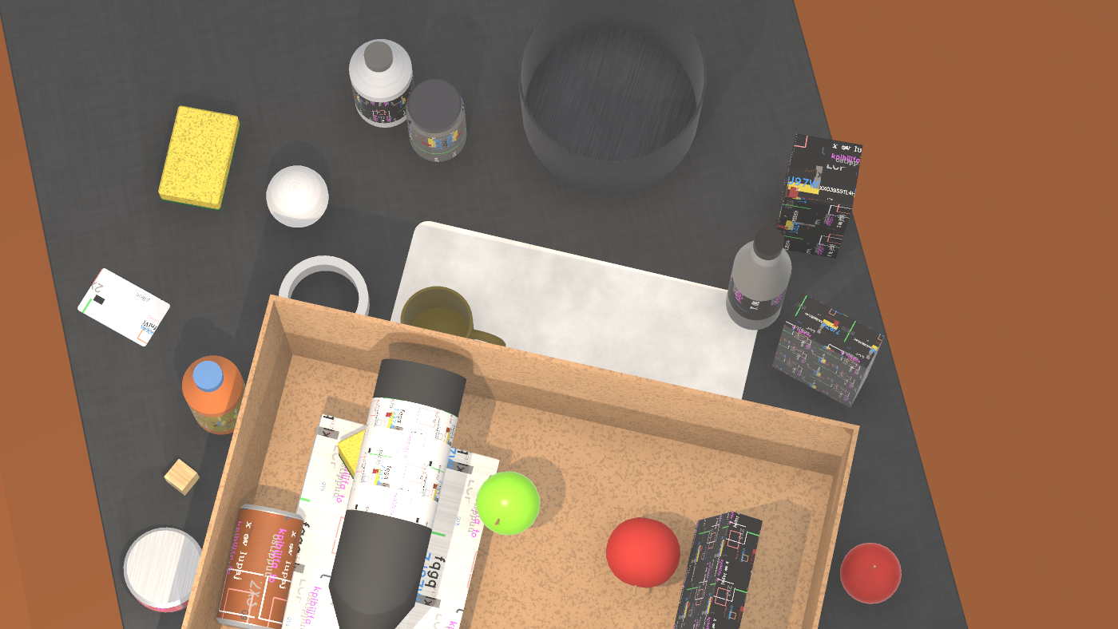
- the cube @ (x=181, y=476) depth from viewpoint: 3.06m
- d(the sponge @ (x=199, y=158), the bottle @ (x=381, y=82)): 0.22m
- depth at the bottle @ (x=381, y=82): 3.08m
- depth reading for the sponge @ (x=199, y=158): 3.15m
